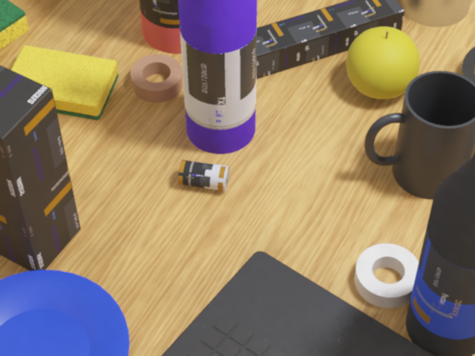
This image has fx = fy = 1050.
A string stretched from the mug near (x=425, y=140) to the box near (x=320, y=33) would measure twenty-three centimetres.
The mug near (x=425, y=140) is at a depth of one hundred two centimetres.
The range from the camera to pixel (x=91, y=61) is one hundred eighteen centimetres.
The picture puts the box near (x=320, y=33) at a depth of one hundred nineteen centimetres.
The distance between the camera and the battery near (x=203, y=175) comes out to one hundred eight centimetres.
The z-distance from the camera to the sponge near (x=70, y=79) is one hundred sixteen centimetres.
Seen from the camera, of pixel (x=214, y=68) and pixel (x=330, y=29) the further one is pixel (x=330, y=29).
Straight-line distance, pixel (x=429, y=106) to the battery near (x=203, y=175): twenty-four centimetres.
